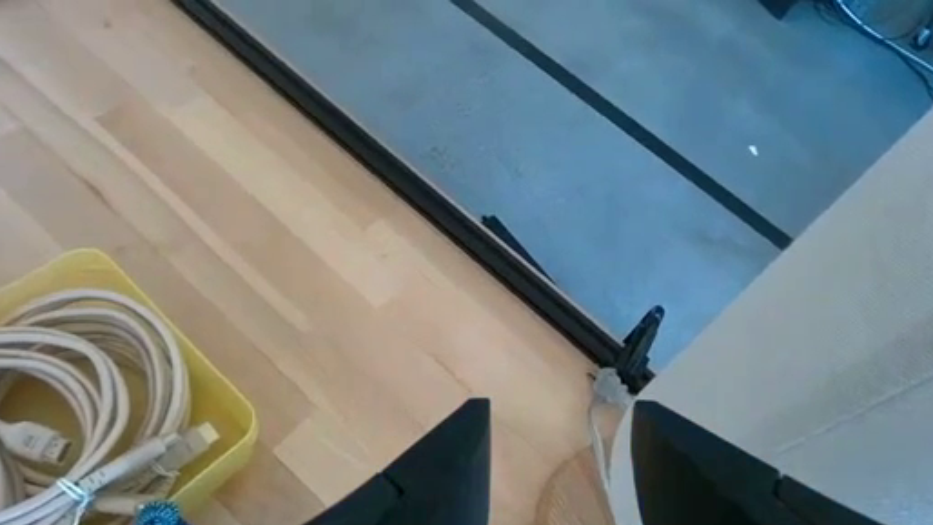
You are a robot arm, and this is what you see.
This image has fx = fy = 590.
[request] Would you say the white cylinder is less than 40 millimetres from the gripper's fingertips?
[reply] no
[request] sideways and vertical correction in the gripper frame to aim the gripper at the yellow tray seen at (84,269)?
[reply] 311 millimetres to the left / 53 millimetres down
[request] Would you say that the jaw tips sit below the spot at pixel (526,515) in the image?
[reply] no
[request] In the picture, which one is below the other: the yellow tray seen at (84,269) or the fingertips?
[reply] the fingertips
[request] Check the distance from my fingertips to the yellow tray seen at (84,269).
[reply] roughly 437 millimetres
